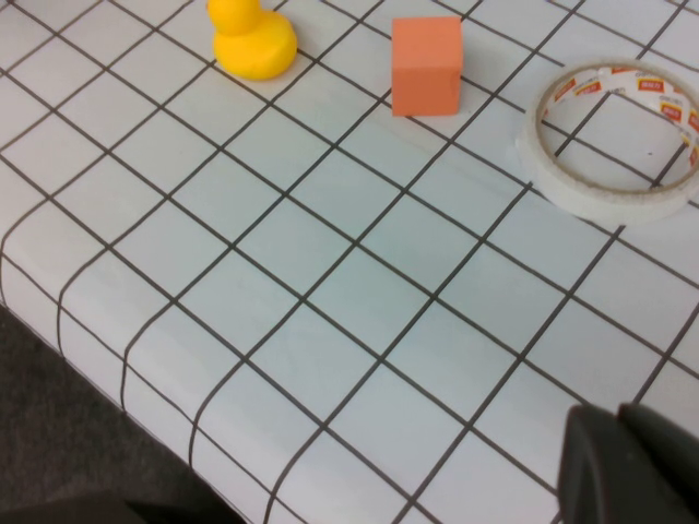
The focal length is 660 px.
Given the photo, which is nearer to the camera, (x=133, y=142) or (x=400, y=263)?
(x=400, y=263)

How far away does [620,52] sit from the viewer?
0.376 meters

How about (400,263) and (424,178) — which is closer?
(400,263)

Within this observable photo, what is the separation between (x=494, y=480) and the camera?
274 millimetres

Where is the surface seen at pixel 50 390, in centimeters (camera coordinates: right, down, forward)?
(-44.6, 18.7, 102.5)

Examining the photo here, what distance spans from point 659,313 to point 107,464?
2.845 ft

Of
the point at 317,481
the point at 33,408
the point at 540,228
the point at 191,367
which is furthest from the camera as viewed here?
the point at 33,408

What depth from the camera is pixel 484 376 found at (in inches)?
11.57

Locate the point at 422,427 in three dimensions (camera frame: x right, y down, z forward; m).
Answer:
(0.035, 0.068, 0.285)

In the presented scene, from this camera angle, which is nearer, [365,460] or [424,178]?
[365,460]

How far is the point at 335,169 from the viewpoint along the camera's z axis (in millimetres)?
350

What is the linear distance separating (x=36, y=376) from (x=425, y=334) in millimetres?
906

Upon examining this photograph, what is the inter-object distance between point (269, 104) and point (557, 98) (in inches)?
6.19

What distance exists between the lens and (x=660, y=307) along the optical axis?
30.4 cm

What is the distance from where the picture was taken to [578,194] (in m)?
0.316

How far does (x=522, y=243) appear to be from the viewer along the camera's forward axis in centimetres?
32.3

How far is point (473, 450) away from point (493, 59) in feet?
0.731

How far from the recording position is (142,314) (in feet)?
1.037

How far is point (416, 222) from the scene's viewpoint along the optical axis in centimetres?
33.2

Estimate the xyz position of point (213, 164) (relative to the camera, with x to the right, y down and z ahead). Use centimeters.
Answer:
(-6.9, -5.7, 35.6)

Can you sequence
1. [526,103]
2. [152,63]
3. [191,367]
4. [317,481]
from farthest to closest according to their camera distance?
1. [152,63]
2. [526,103]
3. [191,367]
4. [317,481]

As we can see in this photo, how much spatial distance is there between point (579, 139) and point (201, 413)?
0.775 ft

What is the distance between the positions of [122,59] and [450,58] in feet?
0.640
